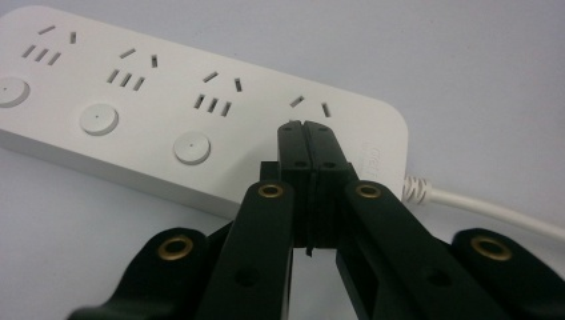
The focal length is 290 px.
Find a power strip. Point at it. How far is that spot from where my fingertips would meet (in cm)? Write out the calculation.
Where the fingertips would meet: at (308, 165), depth ≈ 11.2 cm
Power strip: at (149, 112), depth ≈ 12.7 cm
Forward = object depth - fingertip depth = 12.7 - 11.2 = 1.5 cm
Right of the fingertips ≈ -6.8 cm
Down from the fingertips ≈ -2.3 cm
Total distance = √(forward² + right² + down²) = √(1.5² + (-6.8)² + (-2.3)²) = 7.3 cm
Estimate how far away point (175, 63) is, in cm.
13.8
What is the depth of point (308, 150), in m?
0.092
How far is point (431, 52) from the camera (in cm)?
19.4
